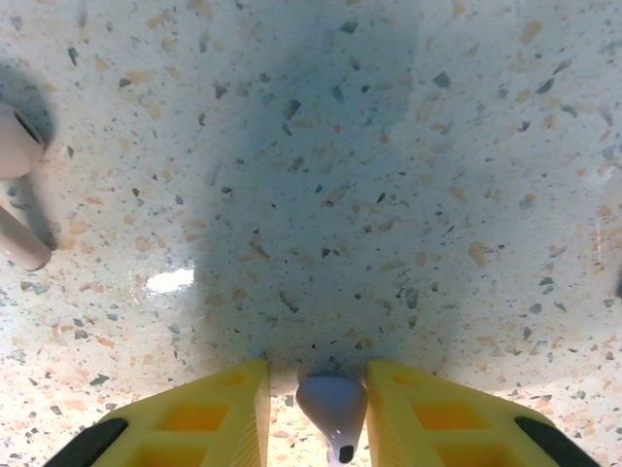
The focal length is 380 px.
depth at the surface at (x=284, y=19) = 6 centimetres
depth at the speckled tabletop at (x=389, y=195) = 7 centimetres
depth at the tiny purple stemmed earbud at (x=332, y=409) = 9 centimetres
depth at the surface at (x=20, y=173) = 7 centimetres
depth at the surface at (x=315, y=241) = 8 centimetres
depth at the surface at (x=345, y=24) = 6 centimetres
